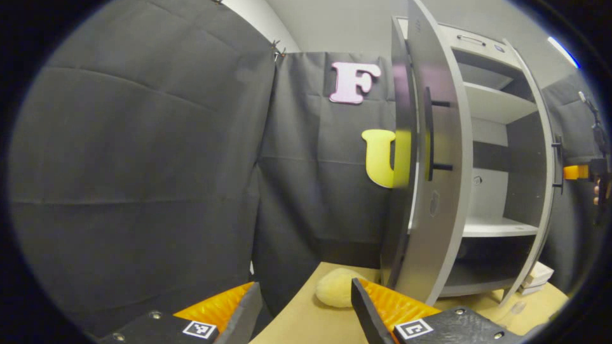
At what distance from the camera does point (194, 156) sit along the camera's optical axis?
0.66 meters

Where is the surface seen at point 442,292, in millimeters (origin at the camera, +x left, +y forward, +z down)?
(-367, 360, 362)

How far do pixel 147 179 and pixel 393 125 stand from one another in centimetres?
105.3

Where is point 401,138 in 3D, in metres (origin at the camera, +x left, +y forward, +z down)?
(-0.307, 0.594, -0.127)

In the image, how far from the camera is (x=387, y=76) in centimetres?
98.2

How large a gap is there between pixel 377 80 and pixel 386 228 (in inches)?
34.84

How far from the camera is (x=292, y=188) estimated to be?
3.169ft

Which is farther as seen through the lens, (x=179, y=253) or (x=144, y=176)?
(x=179, y=253)

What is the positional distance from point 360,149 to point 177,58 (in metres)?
0.91

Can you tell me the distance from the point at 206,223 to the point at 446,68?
0.85 metres

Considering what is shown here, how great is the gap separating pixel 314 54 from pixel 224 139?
86.1 cm

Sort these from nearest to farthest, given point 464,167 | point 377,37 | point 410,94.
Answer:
point 464,167 < point 410,94 < point 377,37

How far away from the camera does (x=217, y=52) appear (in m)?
0.69

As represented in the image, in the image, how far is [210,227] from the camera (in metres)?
0.71

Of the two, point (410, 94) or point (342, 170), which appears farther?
point (342, 170)

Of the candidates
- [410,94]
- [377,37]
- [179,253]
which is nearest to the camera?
[410,94]

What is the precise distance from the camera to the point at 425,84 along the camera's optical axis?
340 mm

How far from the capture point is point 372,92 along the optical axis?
3.232 ft

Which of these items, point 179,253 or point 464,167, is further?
point 179,253

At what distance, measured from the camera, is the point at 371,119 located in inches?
37.58

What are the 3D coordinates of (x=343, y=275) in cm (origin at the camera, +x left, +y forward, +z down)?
(-13.5, 63.5, 42.3)

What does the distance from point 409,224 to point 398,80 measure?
1.797 feet

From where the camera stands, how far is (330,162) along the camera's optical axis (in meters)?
0.95
